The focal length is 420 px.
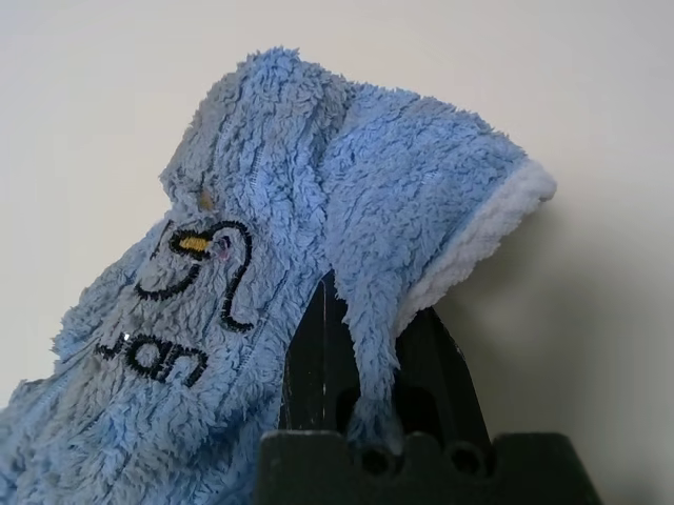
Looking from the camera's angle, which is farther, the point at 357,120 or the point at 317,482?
the point at 357,120

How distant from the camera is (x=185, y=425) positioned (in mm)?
85

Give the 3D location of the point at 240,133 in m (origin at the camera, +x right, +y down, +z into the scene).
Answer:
(-0.025, -0.032, 0.112)

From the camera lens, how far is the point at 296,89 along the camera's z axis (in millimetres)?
115

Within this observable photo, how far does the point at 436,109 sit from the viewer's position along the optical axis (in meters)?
0.107

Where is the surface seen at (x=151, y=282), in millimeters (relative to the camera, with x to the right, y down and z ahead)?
(-44, 7, 100)

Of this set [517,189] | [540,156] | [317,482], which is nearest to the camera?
[317,482]

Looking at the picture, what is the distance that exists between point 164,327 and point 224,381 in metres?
0.019

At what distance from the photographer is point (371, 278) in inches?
3.35

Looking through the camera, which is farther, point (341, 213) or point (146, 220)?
point (146, 220)

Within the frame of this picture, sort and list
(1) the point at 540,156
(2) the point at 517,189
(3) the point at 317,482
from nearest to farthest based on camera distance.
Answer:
1. (3) the point at 317,482
2. (2) the point at 517,189
3. (1) the point at 540,156

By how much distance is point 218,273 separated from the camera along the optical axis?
101mm

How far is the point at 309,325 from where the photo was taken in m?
0.087

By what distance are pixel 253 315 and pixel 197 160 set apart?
4.6 cm

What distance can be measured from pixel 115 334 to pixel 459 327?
93 millimetres

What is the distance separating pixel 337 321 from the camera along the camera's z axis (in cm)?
8.7

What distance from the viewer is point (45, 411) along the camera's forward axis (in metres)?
0.093

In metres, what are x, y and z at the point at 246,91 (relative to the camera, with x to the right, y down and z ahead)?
(-0.024, -0.045, 0.116)

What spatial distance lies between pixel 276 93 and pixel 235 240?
4.4 centimetres

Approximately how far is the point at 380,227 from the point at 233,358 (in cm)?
4.4

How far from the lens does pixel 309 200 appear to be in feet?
0.344
